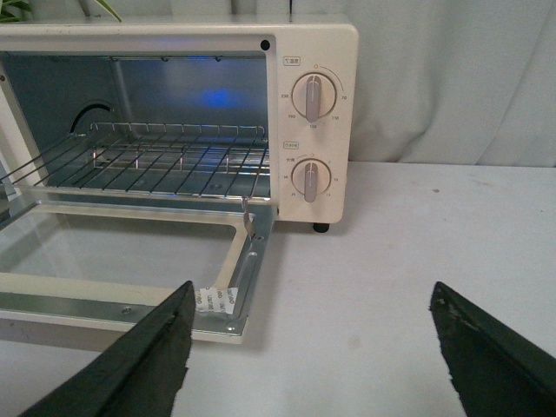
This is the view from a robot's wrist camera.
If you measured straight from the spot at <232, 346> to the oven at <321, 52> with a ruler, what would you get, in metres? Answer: Around 0.233 metres, point to point.
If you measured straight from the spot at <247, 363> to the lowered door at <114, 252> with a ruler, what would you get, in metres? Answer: Around 0.195 metres, point to point.
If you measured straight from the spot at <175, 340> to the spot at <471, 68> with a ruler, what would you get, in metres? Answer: Around 0.503 metres, point to point.
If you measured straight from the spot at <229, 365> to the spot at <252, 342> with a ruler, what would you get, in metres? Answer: Around 0.024 metres, point to point.
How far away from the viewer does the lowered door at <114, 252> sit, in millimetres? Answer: Around 355 millimetres.
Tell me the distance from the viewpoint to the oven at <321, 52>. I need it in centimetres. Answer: About 26.4 centimetres.
